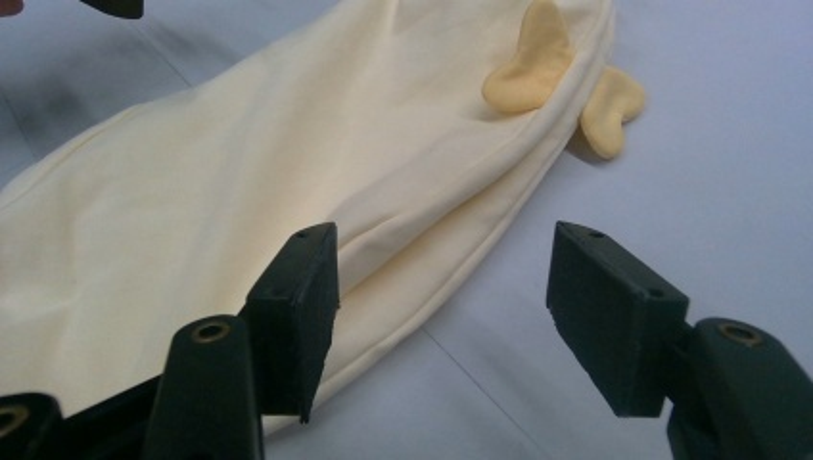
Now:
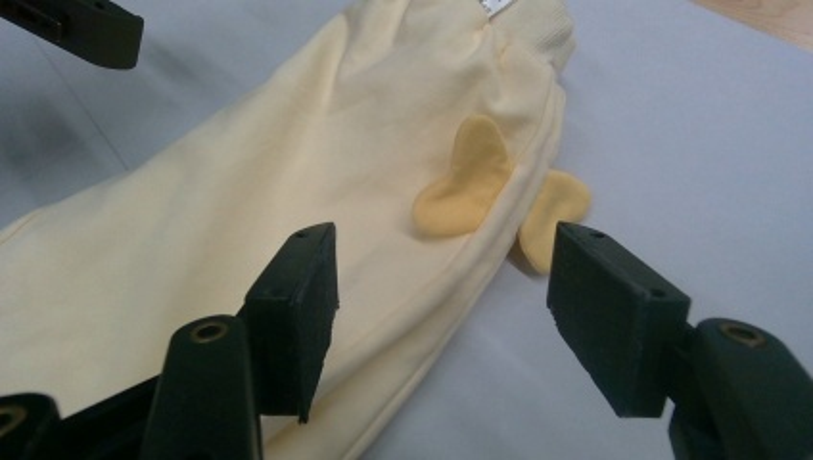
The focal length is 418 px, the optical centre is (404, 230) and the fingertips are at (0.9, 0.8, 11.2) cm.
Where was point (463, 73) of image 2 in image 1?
out of view
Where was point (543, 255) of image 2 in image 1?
[604, 139]
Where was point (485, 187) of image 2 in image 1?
[549, 70]
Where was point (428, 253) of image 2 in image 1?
[494, 129]
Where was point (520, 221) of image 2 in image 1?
[582, 105]
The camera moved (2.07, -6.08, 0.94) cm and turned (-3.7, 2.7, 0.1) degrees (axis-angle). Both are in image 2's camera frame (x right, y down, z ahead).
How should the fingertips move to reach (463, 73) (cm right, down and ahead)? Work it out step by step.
Match in image 1: out of view, so can't triangulate
Depth ~ 18.5 cm
Right of the camera = (x - centre x) * depth / focal length = (463 - 404) * 18.5 / 418 = 2.6 cm
Down from the camera = (y - centre y) * depth / focal length = (73 - 230) * 18.5 / 418 = -6.9 cm
From the fingertips = (right, down, depth) - fingertips = (2.6, -6.9, 18.5) - (0.9, 0.8, 11.2) = (1.7, -7.7, 7.3) cm
Would the fingertips close on that exact spot? no
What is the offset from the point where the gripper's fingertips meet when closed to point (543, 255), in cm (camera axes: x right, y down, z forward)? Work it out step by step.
Match in image 1: (604, 139)
Lens distortion: small
Without the rotation = (604, 139) rotated by (3.7, -2.7, -0.1) degrees = (583, 112)
Disparity in y = 112 - 255 = -143 px
Pixels from centre = 112 - 230 = -118 px
Depth = (focal length * move down - pixels from centre * move ahead) / disparity = (418 * (-6.08) - (-118) * 0.94) / (-143) = (-2541.44 - (-110.92)) / (-143) = -2430.52 / (-143) = 17.0 cm
Right of the camera = (x - centre x) * depth / focal length = (543 - 404) * 17.0 / 418 = 5.7 cm
Down from the camera = (y - centre y) * depth / focal length = (255 - 230) * 17.0 / 418 = 1.0 cm
From the fingertips = (right, down, depth) - fingertips = (5.7, 1.0, 17.0) - (0.9, 0.8, 11.2) = (4.8, 0.2, 5.8) cm
Would the fingertips close on that exact spot? no
